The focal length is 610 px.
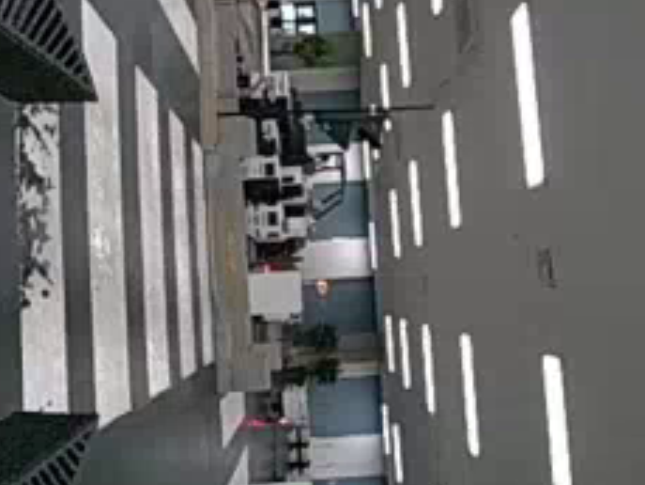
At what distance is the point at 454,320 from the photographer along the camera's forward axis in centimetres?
706.7

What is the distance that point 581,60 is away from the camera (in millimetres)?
3515

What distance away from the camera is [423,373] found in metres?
9.126

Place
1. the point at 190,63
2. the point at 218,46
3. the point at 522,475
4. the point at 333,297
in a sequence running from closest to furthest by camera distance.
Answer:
the point at 522,475 < the point at 190,63 < the point at 218,46 < the point at 333,297

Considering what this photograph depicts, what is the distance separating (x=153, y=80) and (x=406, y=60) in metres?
5.047

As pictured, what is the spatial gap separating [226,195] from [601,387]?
5.049 m

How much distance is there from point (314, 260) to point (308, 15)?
487.8 cm

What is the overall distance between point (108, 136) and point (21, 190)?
1.179m

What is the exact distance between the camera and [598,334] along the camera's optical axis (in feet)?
11.361

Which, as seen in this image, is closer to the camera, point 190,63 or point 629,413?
point 629,413

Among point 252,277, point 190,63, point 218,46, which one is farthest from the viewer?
point 252,277

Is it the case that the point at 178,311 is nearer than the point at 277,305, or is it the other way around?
the point at 178,311

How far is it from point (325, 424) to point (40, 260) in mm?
10956

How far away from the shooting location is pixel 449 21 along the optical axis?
6437mm

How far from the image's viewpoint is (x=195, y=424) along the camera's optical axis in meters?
5.247

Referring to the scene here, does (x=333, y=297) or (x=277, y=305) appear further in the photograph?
(x=333, y=297)

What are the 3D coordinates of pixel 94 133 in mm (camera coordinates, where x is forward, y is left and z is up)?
(3257, 1220, 579)

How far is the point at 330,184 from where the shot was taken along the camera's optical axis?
42.508 ft

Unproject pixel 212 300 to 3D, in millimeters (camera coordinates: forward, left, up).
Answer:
(6522, 1176, -620)

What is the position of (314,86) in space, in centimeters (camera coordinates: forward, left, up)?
(1228.1, 17.5, 312.0)

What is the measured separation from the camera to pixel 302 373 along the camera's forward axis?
12708mm

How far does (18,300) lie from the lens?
231.2 centimetres

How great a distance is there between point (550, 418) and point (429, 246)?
4.184 meters
